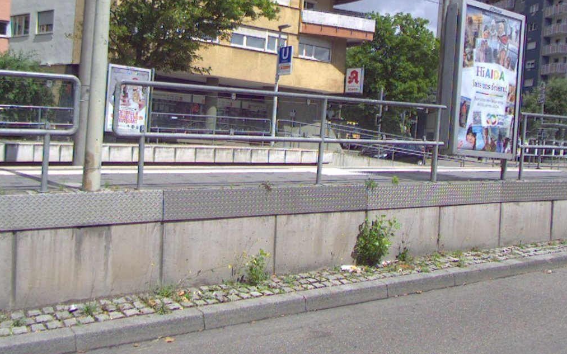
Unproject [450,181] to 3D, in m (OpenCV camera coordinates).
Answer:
(2.01, 0.04, 6.96)

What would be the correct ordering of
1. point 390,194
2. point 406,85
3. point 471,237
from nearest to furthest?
point 390,194 → point 471,237 → point 406,85

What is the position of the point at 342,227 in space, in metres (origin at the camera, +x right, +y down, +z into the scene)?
(0.61, 0.51, 5.97)

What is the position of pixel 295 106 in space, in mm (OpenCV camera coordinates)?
(726, -4264, 34663)

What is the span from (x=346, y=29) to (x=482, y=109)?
27368 mm

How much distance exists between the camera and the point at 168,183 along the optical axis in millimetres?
4900

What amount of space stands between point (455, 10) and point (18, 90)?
20163mm

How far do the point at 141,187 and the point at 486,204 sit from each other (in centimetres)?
480

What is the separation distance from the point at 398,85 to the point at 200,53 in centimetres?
1689

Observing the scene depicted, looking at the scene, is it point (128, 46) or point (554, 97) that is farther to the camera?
point (554, 97)

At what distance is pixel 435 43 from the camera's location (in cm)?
690

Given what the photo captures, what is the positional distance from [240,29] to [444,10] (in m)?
24.9

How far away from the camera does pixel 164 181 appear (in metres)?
5.12

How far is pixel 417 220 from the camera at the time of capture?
261 inches

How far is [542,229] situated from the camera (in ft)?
27.1

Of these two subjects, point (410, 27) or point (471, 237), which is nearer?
point (471, 237)

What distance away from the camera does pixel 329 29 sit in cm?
3325

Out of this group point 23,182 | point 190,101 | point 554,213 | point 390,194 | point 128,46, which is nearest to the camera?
point 23,182

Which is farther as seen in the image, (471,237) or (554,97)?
(554,97)

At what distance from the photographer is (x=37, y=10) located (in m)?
30.0

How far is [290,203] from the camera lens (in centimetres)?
554

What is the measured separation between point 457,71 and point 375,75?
35.0m

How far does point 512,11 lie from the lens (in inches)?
295
